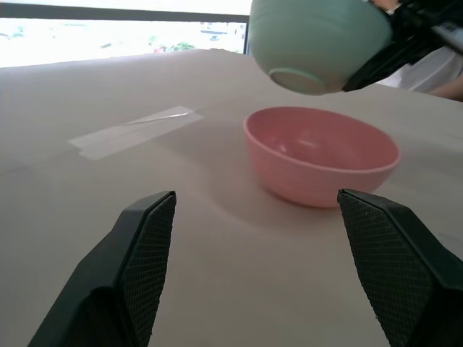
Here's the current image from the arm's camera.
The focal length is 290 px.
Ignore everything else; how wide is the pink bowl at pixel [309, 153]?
About 11.0 centimetres
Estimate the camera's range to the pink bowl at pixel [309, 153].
About 30.5 centimetres
